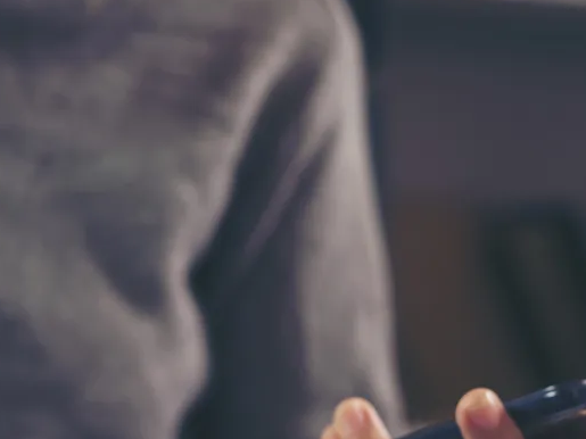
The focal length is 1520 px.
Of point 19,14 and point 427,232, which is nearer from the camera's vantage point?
point 19,14

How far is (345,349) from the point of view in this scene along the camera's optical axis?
0.95 metres

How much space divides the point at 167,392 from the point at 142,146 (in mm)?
148

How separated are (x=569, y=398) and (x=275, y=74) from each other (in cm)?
48

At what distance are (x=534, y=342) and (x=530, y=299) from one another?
0.05m

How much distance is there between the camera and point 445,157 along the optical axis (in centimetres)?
177

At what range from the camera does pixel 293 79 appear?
39.5 inches

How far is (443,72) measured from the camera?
1770 mm

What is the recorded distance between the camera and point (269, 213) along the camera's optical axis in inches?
38.2

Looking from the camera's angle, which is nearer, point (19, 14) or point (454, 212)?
point (19, 14)

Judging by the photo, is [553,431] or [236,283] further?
[236,283]

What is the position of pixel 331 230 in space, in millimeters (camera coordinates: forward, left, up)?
(982, -25, -7)

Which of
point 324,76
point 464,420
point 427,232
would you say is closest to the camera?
point 464,420

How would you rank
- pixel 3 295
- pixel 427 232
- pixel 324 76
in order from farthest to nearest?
pixel 427 232 → pixel 324 76 → pixel 3 295

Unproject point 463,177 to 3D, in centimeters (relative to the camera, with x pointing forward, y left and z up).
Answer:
(177, -20, 5)

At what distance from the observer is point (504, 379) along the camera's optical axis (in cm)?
161

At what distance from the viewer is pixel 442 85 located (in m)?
1.77

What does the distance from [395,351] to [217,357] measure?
60 cm

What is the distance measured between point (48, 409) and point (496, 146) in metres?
1.03

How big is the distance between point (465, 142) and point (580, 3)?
27 cm

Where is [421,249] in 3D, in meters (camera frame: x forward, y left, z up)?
(1.66, -0.14, -0.03)

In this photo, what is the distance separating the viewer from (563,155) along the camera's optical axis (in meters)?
1.81

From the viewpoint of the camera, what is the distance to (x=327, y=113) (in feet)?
3.29
